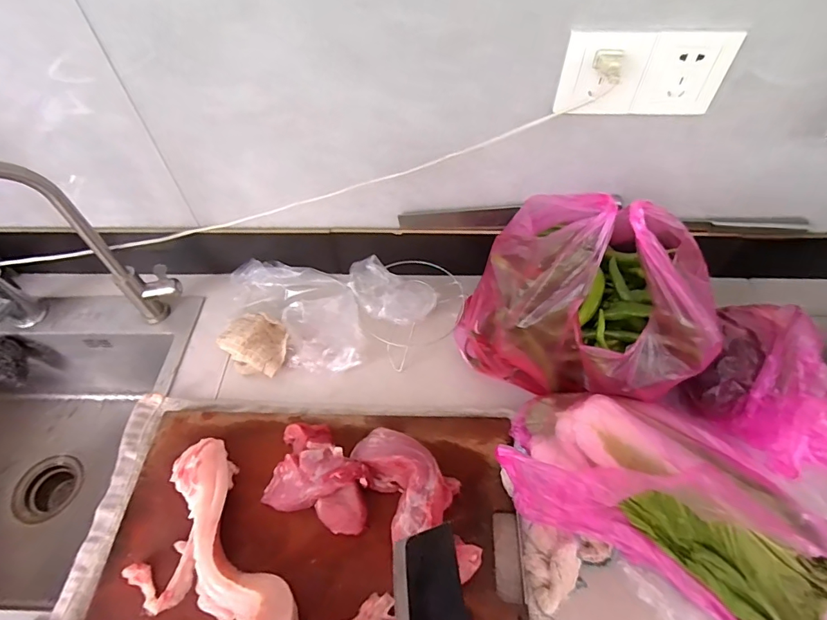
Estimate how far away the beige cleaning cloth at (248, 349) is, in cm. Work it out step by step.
Opposite edges: (217, 342), (287, 342)
Real size ≈ 10.1 cm
Size in pixels = 287 - 217 = 70 px
Focal length ≈ 460 px
Depth = focal length * real size / size in pixels = 460 * 10.1 / 70 = 66.4 cm
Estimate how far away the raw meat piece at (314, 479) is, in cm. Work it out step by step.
Opposite edges: (263, 490), (365, 525)
Real size ≈ 12.2 cm
Size in pixels = sqrt((365 - 263)^2 + (525 - 490)^2) = 108 px
Depth = focal length * real size / size in pixels = 460 * 12.2 / 108 = 52.0 cm
